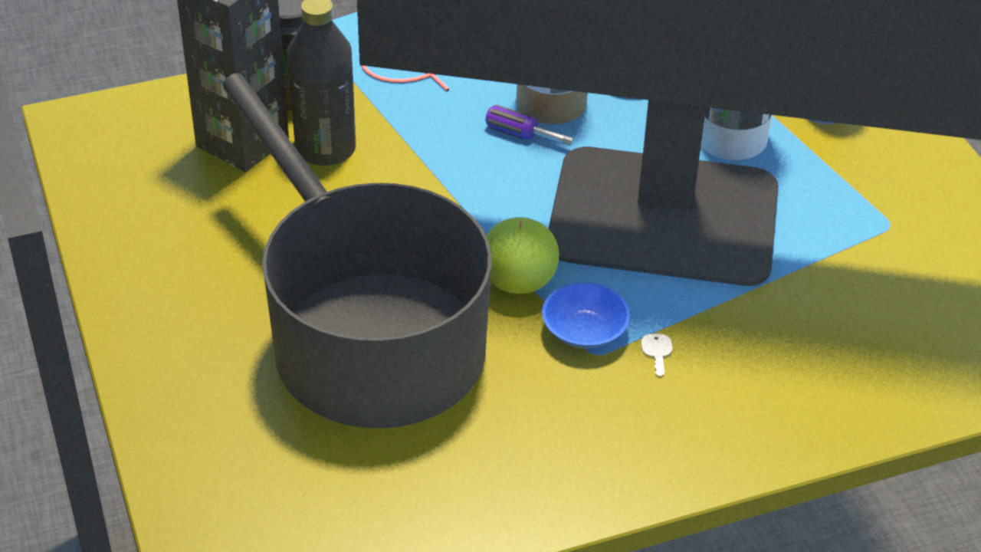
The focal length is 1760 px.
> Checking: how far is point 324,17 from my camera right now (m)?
1.69 meters
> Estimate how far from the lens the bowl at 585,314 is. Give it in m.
1.65 meters
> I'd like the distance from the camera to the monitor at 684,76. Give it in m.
1.62 meters
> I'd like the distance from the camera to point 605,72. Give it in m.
1.63 meters
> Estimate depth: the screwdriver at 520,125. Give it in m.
1.82 meters
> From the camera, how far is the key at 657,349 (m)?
1.62 meters
